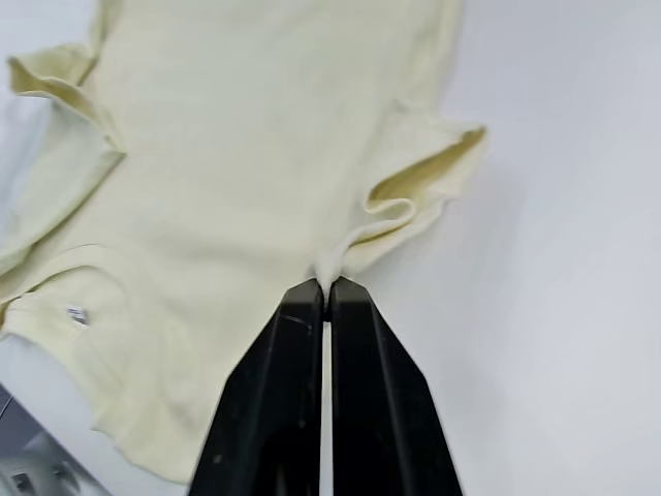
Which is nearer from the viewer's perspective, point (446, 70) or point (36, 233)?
point (446, 70)

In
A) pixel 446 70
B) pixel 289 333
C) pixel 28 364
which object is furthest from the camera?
pixel 28 364

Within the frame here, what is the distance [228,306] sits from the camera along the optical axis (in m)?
0.18

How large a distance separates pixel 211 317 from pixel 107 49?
0.28 metres

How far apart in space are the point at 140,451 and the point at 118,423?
0.02 metres

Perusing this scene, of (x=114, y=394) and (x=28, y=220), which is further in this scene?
(x=28, y=220)

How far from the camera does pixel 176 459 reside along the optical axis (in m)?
0.17

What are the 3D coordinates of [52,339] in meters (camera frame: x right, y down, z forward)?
(-0.190, 0.051, 0.214)

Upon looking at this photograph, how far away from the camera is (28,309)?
0.23m

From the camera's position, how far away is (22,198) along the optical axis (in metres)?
0.26

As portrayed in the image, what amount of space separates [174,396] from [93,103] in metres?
0.24

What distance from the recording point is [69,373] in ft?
0.68

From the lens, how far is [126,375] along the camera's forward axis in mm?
191

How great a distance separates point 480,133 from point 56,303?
28.9 cm

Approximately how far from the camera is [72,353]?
0.21 meters

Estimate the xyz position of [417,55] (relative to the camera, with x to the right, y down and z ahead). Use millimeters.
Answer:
(49, -117, 175)

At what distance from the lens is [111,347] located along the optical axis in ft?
0.65

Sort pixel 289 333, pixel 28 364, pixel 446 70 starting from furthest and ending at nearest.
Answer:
1. pixel 28 364
2. pixel 446 70
3. pixel 289 333

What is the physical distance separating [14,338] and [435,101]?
0.34m

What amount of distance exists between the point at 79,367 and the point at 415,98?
260 millimetres

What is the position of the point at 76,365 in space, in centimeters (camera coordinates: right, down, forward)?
(-16.3, 6.5, 20.2)

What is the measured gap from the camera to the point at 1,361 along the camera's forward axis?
0.782 feet

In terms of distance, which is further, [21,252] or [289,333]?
[21,252]
